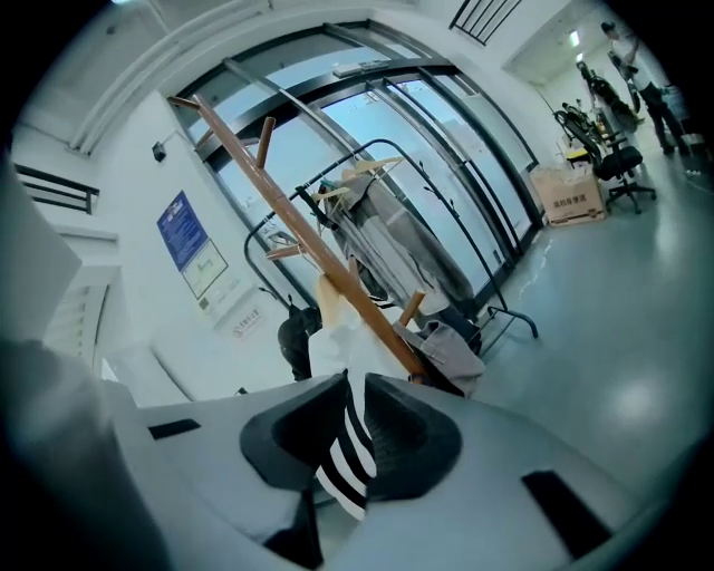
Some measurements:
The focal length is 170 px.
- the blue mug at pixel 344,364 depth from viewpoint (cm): no blue mug visible
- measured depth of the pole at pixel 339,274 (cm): 26.6
